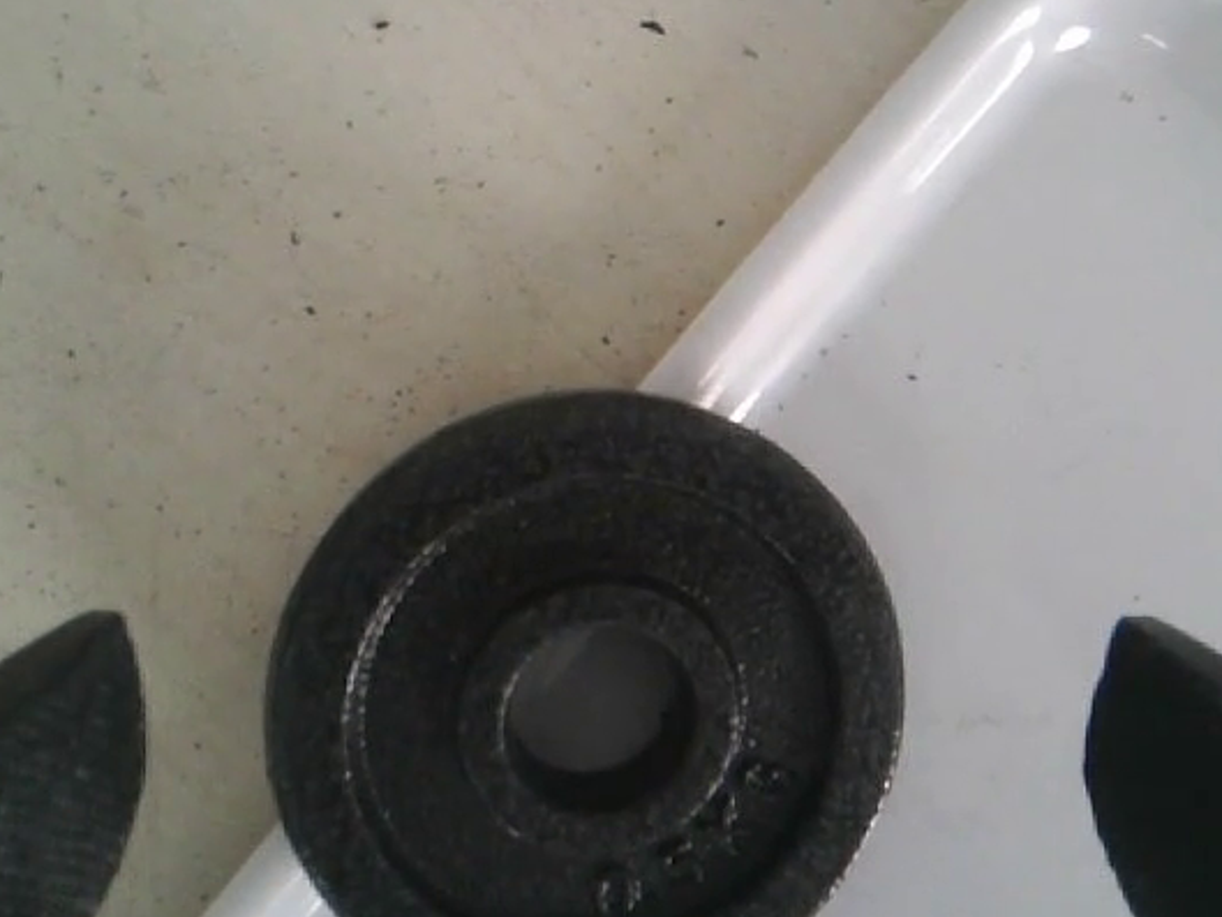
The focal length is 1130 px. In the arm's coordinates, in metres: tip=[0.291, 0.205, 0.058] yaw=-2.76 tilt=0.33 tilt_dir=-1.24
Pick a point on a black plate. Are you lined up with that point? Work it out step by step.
Black plate: at (592, 705)
Spot straight below the gripper: (616, 611)
Offset right in the image ~ -0.003 m
Offset up in the image ~ -0.018 m
Image right, in the arm's axes = (cos(yaw), sin(yaw)) = (cos(-2.76), sin(-2.76)) = (-0.928, -0.372)
Image up, in the arm's axes = (-sin(yaw), cos(yaw)) = (0.372, -0.928)
Move = offset right * image right + offset up * image up = -0.003 * (-0.928, -0.372) + (-0.018) * (0.372, -0.928) = (-0.004, 0.018) m
New position = tip + move = (0.291, 0.205) + (-0.004, 0.018) = (0.287, 0.223) m
Distance to move = sqrt((-0.004)**2 + 0.018**2) = 0.018 m
Lined up (within 0.02 m)? 0.018 < 0.02, so yes
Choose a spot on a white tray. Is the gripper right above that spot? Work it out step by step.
White tray: at (1098, 345)
Spot straight below the gripper: (616, 611)
Offset right in the image ~ 0.078 m
Offset up in the image ~ 0.040 m
Image right, in the arm's axes = (cos(yaw), sin(yaw)) = (cos(-2.76), sin(-2.76)) = (-0.928, -0.372)
Image up, in the arm's axes = (-sin(yaw), cos(yaw)) = (0.372, -0.928)
Move = offset right * image right + offset up * image up = 0.078 * (-0.928, -0.372) + 0.040 * (0.372, -0.928) = (-0.058, -0.066) m
New position = tip + move = (0.291, 0.205) + (-0.058, -0.066) = (0.233, 0.139) m
Distance to move = sqrt((-0.058)**2 + (-0.066)**2) = 0.088 m
Lined up (within 0.02 m)? 0.088 >= 0.02, so no
